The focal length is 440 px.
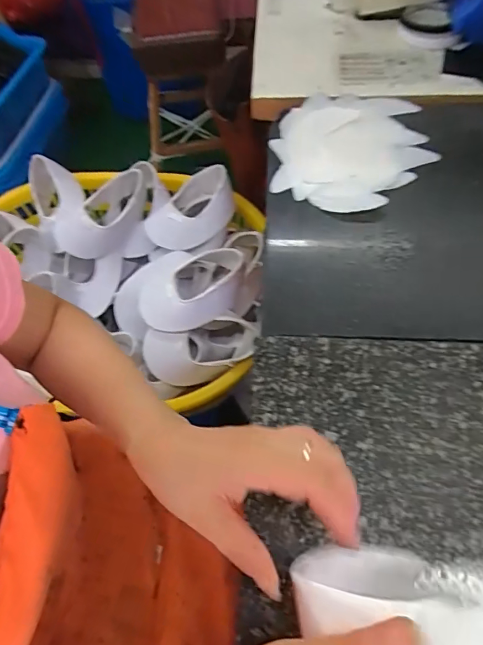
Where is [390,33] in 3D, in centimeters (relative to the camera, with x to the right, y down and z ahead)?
(25.0, -48.3, 73.7)

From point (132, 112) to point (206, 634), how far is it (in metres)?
1.74

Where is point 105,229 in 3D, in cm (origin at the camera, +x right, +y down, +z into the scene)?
(-24.3, -16.6, 78.9)

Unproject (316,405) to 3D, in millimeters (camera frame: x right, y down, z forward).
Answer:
(68, 74, 396)

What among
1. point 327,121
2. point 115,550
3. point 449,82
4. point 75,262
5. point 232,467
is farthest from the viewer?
point 75,262

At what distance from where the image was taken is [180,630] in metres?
0.41

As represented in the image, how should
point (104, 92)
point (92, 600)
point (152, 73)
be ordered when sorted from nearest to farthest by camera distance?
1. point (92, 600)
2. point (152, 73)
3. point (104, 92)

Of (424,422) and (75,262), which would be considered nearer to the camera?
(424,422)

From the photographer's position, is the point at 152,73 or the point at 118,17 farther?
the point at 118,17

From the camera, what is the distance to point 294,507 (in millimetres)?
353

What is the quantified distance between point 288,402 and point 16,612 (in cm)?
24.4

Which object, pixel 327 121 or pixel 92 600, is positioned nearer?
pixel 92 600

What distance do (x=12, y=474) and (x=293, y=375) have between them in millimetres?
240

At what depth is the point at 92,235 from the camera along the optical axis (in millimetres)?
793

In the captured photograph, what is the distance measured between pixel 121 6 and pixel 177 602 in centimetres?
161.8

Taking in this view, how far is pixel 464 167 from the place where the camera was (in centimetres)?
52.9

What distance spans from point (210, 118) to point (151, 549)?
1.34 meters

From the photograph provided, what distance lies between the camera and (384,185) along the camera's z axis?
1.716ft

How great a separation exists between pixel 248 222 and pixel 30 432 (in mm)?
622

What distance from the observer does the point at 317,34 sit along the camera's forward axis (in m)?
0.74

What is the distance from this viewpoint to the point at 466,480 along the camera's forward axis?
35.5 cm

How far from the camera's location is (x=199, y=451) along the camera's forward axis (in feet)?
0.89

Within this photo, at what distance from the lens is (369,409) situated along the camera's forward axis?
392 mm
